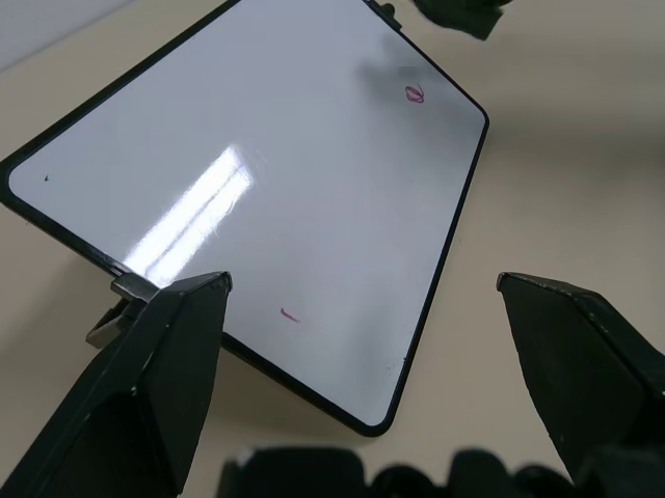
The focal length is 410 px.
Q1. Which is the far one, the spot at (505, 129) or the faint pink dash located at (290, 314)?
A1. Comparing how far the spot at (505, 129) and the faint pink dash located at (290, 314) are from the camera, the farther is the spot at (505, 129).

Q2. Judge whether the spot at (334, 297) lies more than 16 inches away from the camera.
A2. no

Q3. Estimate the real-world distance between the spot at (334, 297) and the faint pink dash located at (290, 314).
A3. The direct distance between the spot at (334, 297) and the faint pink dash located at (290, 314) works out to 1.0 inches.

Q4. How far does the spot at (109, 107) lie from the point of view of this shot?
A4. In camera coordinates, the spot at (109, 107) has a depth of 6.9 inches.

